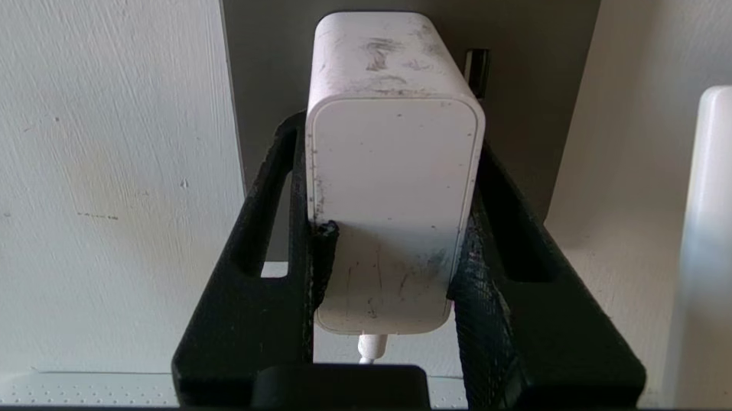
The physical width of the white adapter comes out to 1.2 inches.
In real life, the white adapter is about 3.0 inches long.
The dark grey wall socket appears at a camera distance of 4.7 inches.
